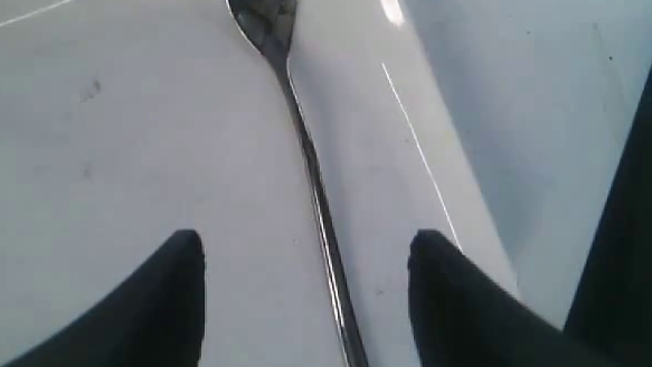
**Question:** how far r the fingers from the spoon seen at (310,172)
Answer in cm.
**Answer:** 10.3 centimetres

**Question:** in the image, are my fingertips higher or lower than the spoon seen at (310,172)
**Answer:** lower

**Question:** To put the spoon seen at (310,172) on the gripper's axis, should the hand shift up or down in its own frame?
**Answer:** down

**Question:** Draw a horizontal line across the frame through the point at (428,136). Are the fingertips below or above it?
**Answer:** below

